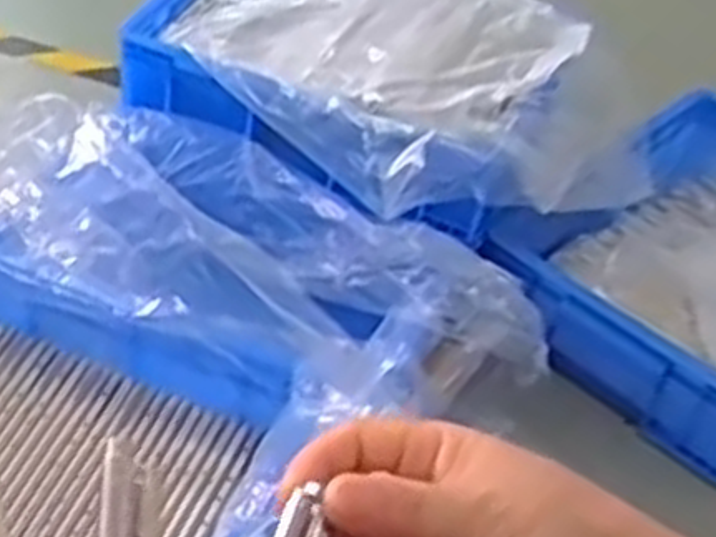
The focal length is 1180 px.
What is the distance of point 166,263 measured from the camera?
32.92 inches

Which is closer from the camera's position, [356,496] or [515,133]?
[356,496]

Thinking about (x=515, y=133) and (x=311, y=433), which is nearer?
(x=311, y=433)

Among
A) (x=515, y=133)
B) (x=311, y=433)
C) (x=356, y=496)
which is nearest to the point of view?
(x=356, y=496)

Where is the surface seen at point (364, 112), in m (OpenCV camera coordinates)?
(0.003, -0.142, 1.094)

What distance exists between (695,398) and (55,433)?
562 mm

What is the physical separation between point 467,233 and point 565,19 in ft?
0.79

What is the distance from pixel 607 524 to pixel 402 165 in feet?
2.25

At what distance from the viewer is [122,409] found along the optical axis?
909 mm

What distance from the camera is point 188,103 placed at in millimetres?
1184

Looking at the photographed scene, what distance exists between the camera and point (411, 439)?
41.5cm

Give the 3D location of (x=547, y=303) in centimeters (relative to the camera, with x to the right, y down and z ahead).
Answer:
(16.9, 3.2, 115.5)

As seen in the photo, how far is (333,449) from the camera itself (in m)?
0.40

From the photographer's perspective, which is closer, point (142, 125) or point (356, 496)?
point (356, 496)

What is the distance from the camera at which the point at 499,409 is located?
1.14m

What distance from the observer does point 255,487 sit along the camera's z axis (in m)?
0.77

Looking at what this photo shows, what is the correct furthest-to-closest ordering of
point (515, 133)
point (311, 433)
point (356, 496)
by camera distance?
point (515, 133) > point (311, 433) > point (356, 496)

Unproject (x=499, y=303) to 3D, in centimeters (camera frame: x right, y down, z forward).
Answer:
(11.7, 3.0, 107.8)

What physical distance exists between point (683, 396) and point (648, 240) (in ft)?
0.72

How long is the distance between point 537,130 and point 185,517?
0.53 metres

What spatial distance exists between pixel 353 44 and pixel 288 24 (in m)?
0.07

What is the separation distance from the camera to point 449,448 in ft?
1.36

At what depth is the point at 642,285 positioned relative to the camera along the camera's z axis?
1241mm
